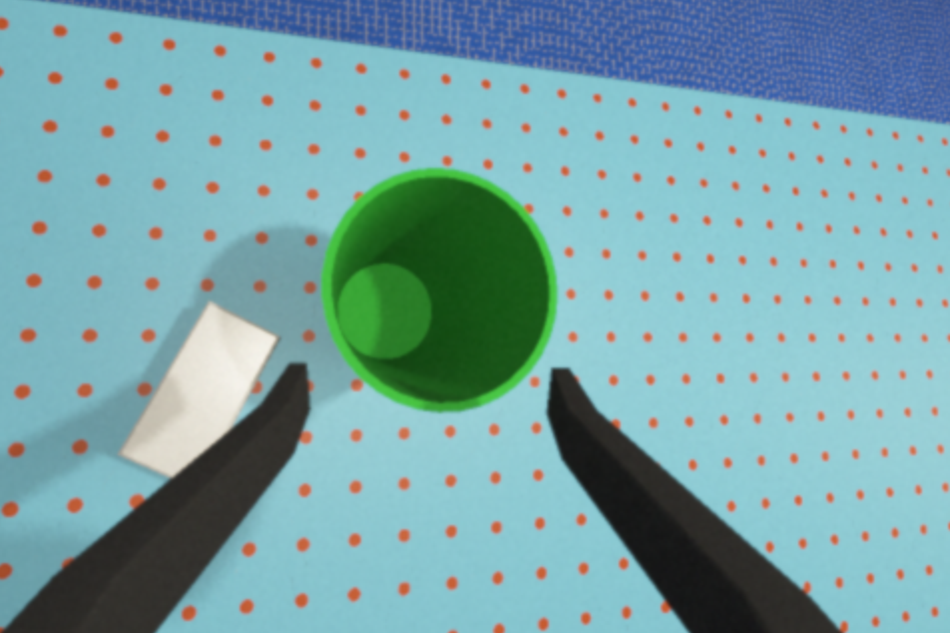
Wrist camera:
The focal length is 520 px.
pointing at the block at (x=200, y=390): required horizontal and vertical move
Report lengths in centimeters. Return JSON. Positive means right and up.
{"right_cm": -10, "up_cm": -5}
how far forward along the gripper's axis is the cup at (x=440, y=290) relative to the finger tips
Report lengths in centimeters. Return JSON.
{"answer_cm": 12}
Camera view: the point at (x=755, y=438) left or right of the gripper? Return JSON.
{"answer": "right"}
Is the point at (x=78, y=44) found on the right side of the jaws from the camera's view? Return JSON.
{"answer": false}
